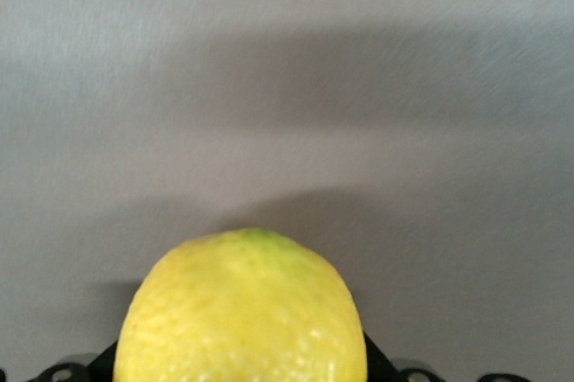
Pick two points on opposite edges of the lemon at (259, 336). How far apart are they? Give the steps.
Real span ≈ 6.3 cm
Endpoints: (119, 336), (362, 336)
Apparent span = 362 − 119 = 243 px
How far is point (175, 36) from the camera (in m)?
0.14
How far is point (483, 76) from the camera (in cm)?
14.4
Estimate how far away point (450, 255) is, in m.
0.16
